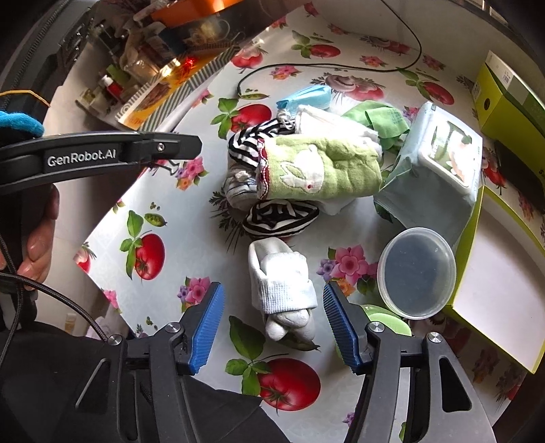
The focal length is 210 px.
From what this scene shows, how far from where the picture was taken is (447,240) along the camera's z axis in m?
0.146

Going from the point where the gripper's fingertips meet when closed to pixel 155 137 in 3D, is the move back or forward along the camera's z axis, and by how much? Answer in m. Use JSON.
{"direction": "back", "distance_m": 0.026}

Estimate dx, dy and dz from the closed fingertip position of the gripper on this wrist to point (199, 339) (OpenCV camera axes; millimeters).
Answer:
(-29, 6, -58)

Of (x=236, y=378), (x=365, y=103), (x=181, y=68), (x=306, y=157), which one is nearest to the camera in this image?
(x=306, y=157)

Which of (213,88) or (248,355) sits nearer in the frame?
(248,355)

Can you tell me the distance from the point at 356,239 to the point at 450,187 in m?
0.110

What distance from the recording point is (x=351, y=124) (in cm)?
19.9

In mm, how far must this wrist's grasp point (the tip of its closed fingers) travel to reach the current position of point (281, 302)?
39

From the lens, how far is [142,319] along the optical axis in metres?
0.237

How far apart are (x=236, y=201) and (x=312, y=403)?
0.760 ft

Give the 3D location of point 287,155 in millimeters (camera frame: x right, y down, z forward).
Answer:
(12, -60, 158)

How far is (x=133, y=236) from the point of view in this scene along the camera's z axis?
0.280 meters

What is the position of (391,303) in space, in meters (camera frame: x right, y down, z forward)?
(0.087, 0.052, 0.127)

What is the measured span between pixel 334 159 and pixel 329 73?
248 millimetres

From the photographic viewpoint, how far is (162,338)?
0.066m

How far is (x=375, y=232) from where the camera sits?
0.652 feet

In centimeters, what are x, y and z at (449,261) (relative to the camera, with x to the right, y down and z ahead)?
(14.0, 2.3, 12.0)

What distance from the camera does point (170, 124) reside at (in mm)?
355

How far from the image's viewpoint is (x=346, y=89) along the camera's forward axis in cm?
26.2

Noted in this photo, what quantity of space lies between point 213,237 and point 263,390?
186 mm

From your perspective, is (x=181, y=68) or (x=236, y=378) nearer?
(x=236, y=378)

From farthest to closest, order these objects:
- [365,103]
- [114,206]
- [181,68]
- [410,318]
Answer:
[181,68] → [114,206] → [365,103] → [410,318]

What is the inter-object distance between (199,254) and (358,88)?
1.125ft

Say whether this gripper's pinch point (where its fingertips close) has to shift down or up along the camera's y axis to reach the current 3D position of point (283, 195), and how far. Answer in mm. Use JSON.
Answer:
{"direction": "up", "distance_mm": 65}

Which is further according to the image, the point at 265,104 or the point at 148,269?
the point at 265,104

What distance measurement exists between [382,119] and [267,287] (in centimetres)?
22.6

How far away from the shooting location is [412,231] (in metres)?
0.135
